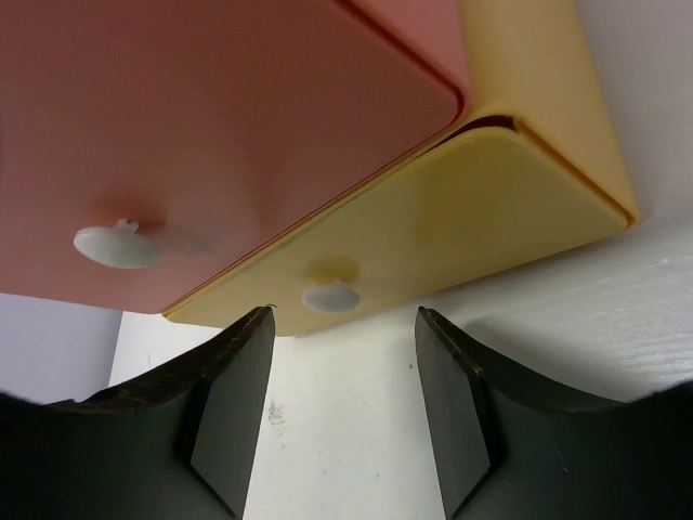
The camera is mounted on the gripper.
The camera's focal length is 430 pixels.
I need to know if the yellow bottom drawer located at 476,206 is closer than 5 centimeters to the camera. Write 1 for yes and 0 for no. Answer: 0
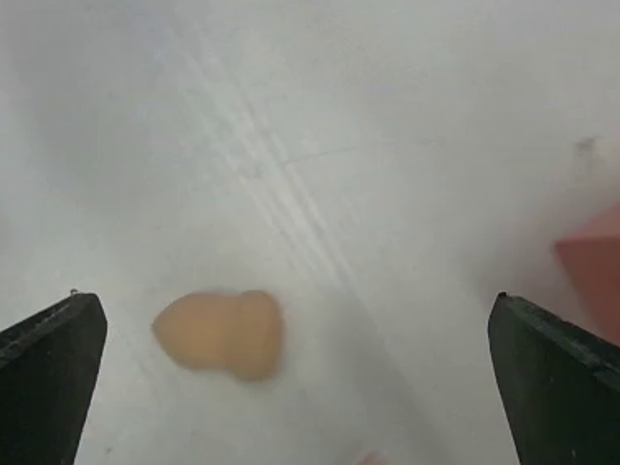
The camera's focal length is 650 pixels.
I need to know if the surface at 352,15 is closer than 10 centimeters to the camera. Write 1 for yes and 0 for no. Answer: 0
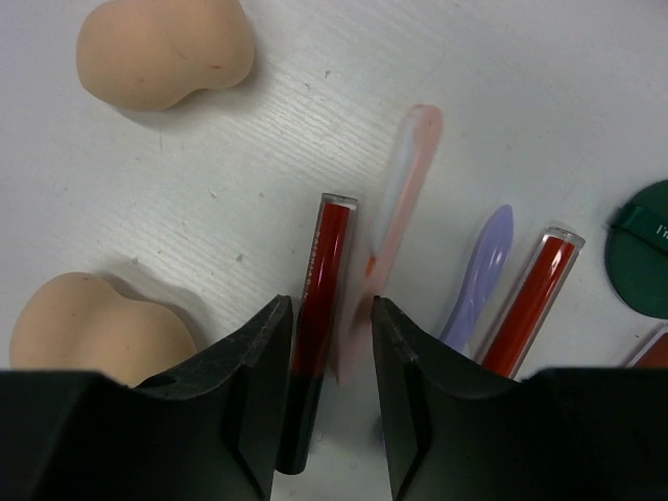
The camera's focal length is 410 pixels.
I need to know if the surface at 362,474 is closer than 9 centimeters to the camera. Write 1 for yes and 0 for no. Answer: 0
